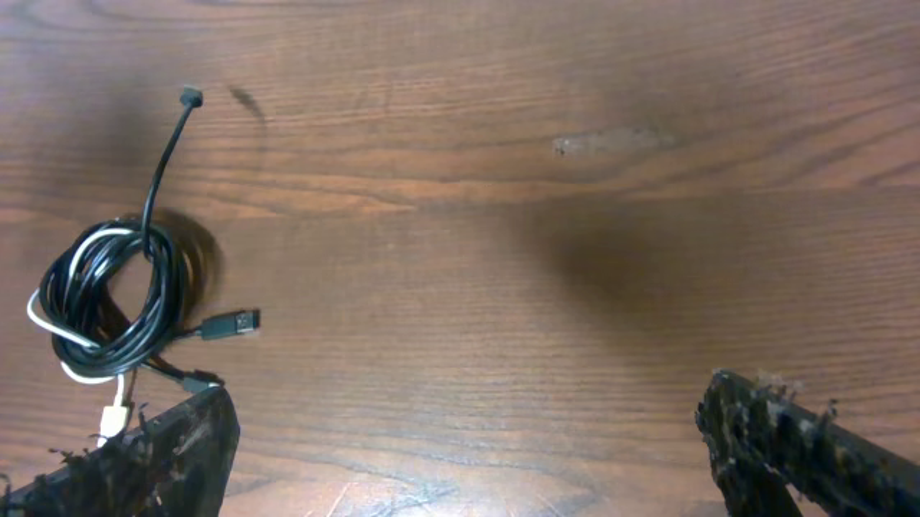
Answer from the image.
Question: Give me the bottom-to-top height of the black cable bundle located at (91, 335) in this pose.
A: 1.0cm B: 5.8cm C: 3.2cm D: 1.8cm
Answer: C: 3.2cm

